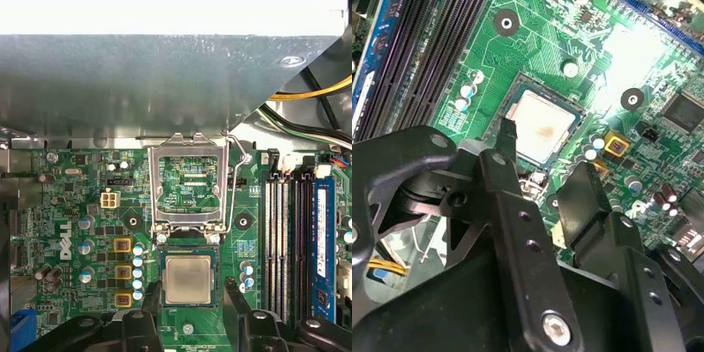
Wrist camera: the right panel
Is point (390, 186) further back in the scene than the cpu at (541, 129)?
no
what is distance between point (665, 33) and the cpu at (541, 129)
0.075 m
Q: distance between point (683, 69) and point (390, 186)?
0.157 m
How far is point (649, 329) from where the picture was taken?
0.074 m
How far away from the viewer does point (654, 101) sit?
0.186 m
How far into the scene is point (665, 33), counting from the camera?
0.170 m
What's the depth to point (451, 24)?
0.162 m
